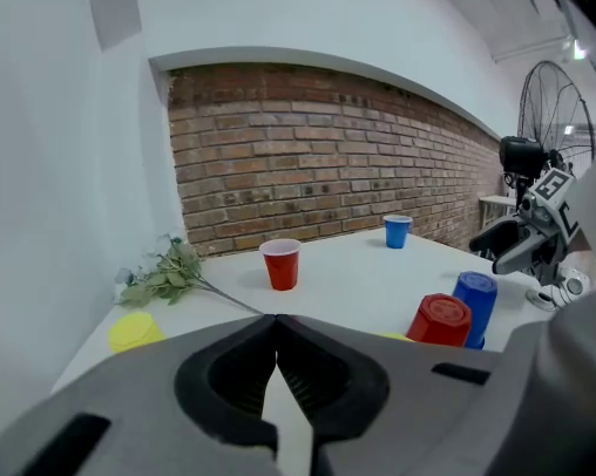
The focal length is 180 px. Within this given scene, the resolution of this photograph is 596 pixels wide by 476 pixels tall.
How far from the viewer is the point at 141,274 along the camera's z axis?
25.5cm

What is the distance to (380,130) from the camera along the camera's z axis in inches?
30.80

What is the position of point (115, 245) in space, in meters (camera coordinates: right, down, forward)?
(-0.500, 0.028, 0.340)

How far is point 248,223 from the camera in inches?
26.22

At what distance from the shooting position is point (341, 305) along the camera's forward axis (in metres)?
0.263

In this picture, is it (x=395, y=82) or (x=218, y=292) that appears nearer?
(x=218, y=292)

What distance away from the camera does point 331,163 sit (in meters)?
0.730

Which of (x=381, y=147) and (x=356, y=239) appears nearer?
(x=356, y=239)

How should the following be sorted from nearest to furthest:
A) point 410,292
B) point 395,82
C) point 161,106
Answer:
1. point 410,292
2. point 161,106
3. point 395,82

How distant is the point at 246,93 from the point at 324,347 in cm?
78.9

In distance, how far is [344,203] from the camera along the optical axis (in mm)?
798

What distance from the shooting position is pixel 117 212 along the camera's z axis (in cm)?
32.9

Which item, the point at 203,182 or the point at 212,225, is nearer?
the point at 203,182

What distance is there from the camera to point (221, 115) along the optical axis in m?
0.530

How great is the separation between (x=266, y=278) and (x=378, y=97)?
1.011 meters

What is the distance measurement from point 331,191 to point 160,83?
80.5cm

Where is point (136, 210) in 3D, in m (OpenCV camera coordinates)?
(-0.423, -0.070, 0.351)

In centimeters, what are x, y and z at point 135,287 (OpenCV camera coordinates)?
(-27.7, 9.1, 22.7)

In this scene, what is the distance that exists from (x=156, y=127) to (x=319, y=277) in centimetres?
65.6

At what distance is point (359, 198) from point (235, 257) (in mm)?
638

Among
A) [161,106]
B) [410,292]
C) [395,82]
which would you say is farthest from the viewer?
[395,82]

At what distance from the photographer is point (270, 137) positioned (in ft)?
2.023

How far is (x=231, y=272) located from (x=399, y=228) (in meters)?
0.424
